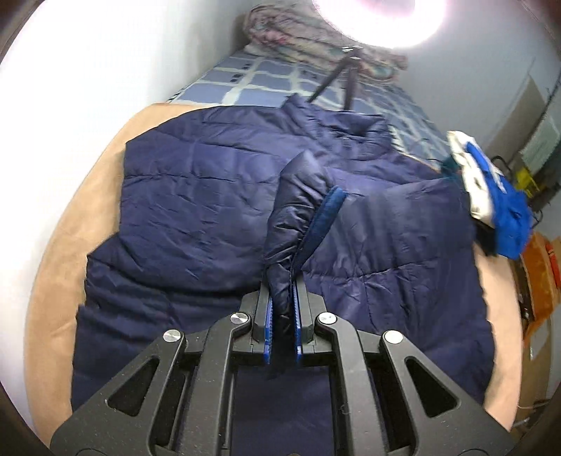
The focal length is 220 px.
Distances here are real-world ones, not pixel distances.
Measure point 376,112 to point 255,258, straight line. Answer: Approx. 0.683 metres
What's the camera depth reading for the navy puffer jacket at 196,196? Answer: Approx. 0.227 metres
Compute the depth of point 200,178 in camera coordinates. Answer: Approx. 0.243 metres
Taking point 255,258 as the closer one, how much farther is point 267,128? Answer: Approx. 0.129 metres
